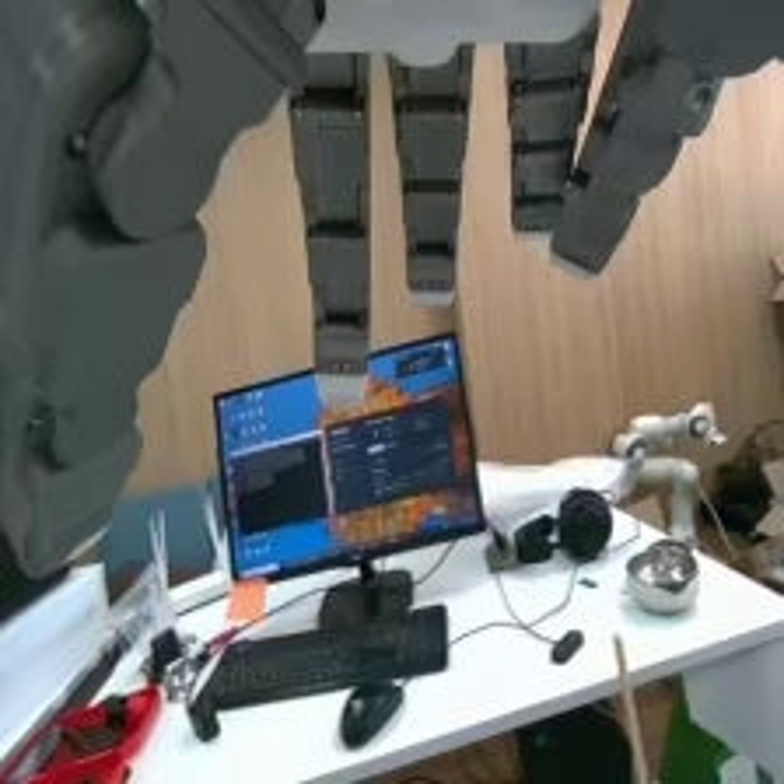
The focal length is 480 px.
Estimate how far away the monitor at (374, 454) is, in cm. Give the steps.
Physical size ≈ 53.0 cm
Opposite edges: (223, 485), (470, 435)
Apparent size = √((470 − 223)² + (485 − 435)²) = 252 px
Distance from the camera = focal length × physical size ÷ apparent size = 480 × 53.0 ÷ 252 = 101.0 cm
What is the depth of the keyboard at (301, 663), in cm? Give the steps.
Physical size ≈ 42.3 cm
Opposite edges: (213, 680), (447, 637)
Apparent size = √((447 − 213)² + (680 − 637)²) = 238 px
Distance from the camera = focal length × physical size ÷ apparent size = 480 × 42.3 ÷ 238 = 85.3 cm
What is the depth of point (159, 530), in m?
1.20
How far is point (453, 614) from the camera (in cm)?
90.6
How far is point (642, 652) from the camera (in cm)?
68.6
